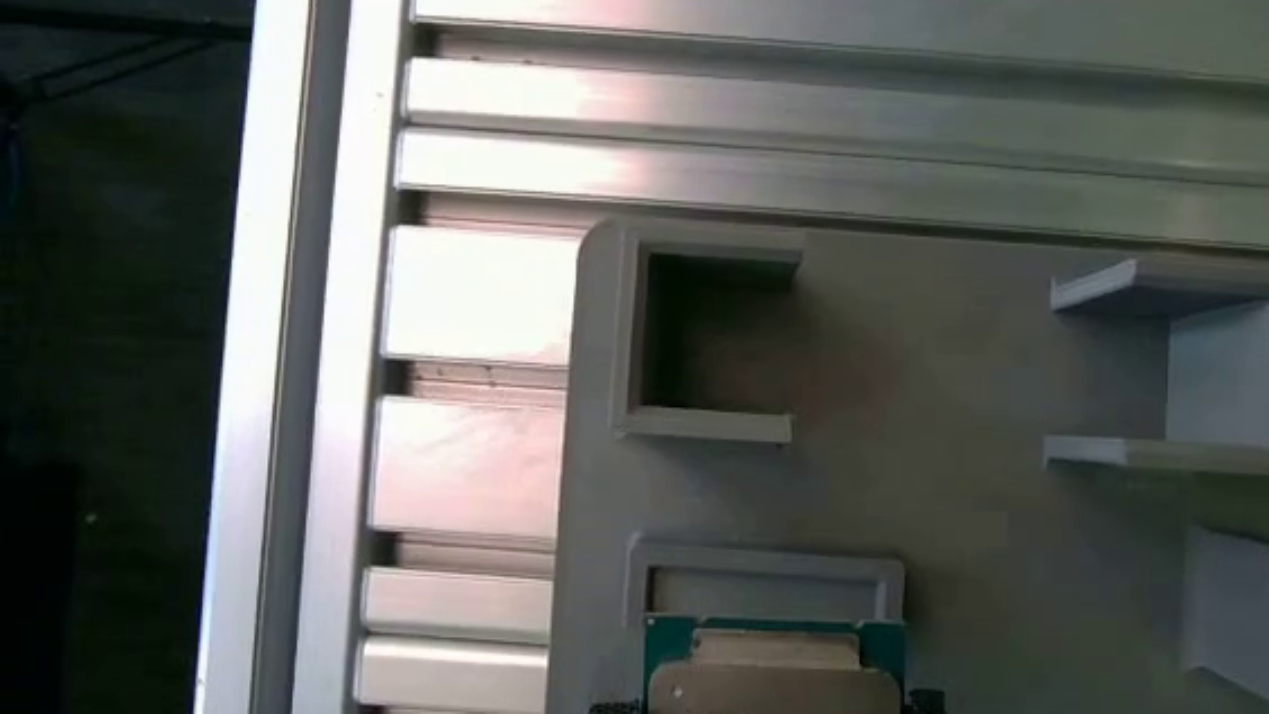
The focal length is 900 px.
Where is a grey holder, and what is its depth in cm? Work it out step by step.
Location: (1231, 320)
Edge pixels: (1171, 470), (1181, 259)
Apparent span = √((1181 - 1171)² + (470 - 259)²) = 211 px
Physical span ≈ 3.9 cm
Depth = focal length × physical span / apparent span = 900 × 3.9 / 211 = 16.6 cm
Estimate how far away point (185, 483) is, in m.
1.047
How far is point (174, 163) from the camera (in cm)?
107.3
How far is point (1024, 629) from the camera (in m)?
0.199
